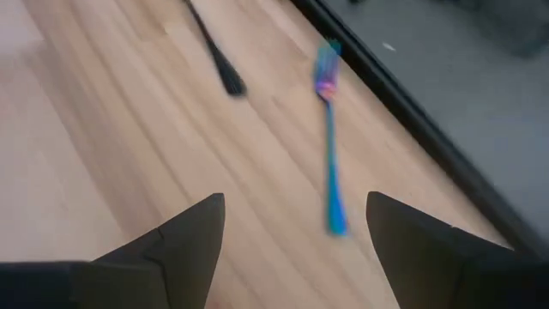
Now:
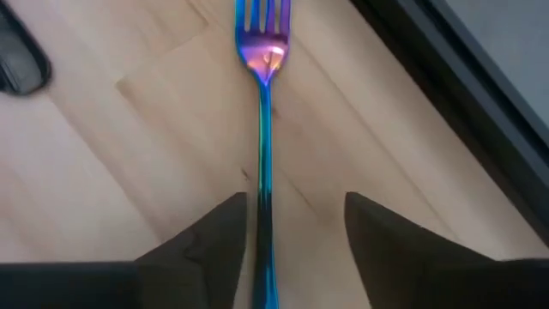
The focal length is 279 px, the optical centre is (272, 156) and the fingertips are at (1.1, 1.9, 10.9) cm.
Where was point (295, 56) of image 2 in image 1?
[340, 95]
